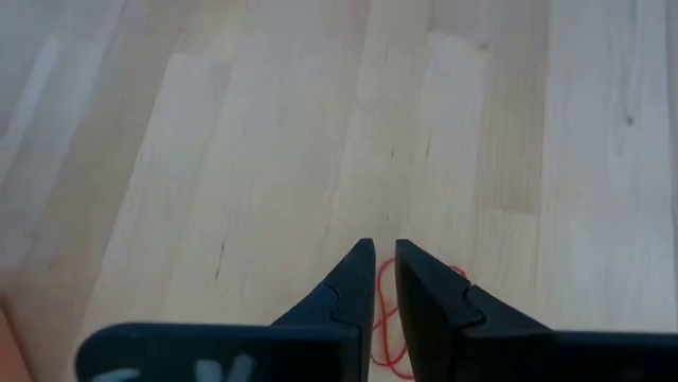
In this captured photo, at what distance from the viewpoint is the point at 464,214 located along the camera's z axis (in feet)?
0.77

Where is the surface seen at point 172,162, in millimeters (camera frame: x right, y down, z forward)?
(-117, -22, 235)

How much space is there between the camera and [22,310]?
0.21m

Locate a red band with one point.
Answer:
[388,331]

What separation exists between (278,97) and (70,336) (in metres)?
0.20

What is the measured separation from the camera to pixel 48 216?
22.4cm

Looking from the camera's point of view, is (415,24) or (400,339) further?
(415,24)

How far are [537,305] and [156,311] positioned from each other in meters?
0.24

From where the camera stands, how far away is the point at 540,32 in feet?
0.88

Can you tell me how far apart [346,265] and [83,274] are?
21.6 centimetres

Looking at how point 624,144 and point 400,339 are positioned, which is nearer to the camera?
point 400,339

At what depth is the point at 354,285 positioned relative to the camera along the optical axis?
73 mm

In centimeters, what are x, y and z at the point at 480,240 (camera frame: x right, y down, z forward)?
(9.3, 3.1, 23.0)

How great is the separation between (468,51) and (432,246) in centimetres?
15.3

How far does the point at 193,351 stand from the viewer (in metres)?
0.04

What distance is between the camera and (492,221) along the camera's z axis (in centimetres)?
23.4

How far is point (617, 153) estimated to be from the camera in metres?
0.25

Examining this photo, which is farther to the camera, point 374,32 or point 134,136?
point 374,32
